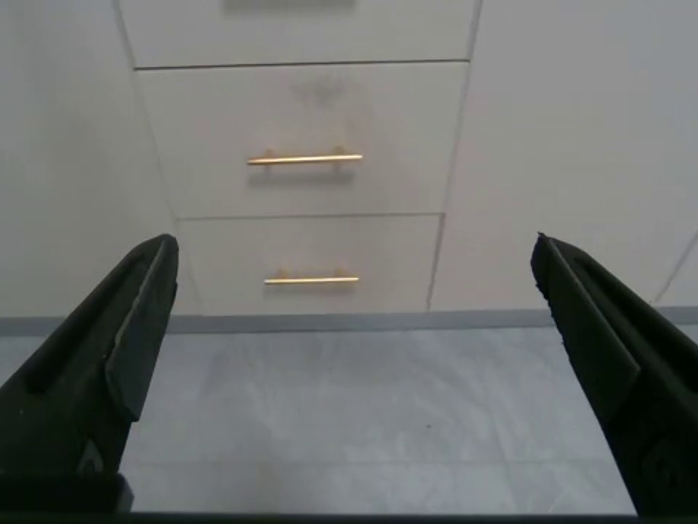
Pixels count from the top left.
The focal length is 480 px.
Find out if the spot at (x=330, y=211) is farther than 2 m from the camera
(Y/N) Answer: N
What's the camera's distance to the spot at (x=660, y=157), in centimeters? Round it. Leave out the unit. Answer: 69
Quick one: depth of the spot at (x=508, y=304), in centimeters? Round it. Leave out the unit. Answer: 90
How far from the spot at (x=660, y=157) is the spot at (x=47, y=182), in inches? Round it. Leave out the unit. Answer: 35
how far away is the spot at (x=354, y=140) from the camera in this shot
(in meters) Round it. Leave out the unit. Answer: 0.64
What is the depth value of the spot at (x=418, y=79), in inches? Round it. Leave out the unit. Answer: 23
